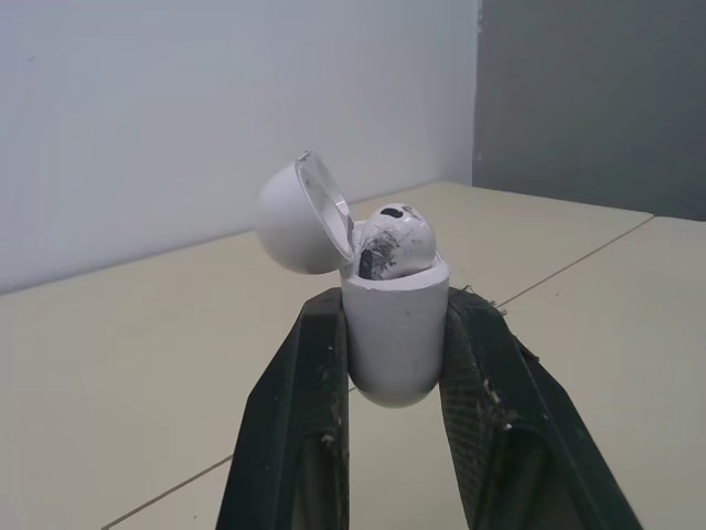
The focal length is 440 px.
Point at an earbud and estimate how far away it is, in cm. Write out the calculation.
Location: (398, 242)
Endpoints: (361, 241), (435, 241)
Apparent size = 435 - 361 = 74 px
Actual size ~ 1.3 cm
Depth = focal length * actual size / apparent size = 440 * 1.3 / 74 = 7.7 cm
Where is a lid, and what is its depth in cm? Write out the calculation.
Location: (302, 221)
Endpoints: (275, 175), (332, 269)
Apparent size = sqrt((332 - 275)**2 + (269 - 175)**2) = 110 px
Actual size ~ 1.8 cm
Depth = focal length * actual size / apparent size = 440 * 1.8 / 110 = 7.2 cm
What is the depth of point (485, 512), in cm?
6.6
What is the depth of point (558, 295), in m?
0.41
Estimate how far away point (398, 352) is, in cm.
7.7
